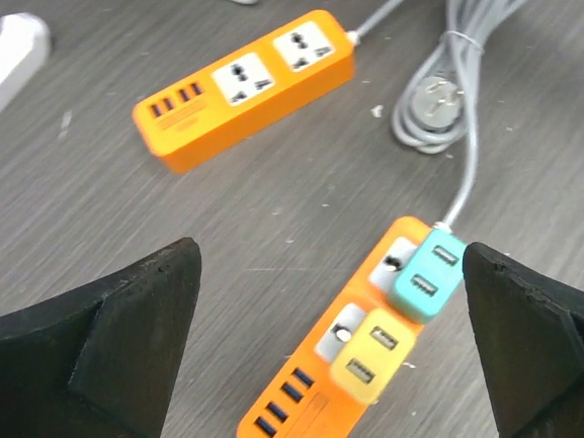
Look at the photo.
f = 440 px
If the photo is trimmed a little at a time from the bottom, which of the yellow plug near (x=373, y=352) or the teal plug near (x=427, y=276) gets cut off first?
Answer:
the yellow plug
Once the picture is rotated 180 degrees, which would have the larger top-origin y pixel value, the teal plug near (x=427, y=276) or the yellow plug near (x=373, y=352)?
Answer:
the teal plug
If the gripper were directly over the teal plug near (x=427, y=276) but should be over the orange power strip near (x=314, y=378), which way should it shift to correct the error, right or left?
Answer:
left
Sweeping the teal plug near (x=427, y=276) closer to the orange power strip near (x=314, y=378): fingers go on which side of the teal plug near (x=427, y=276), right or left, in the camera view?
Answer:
right
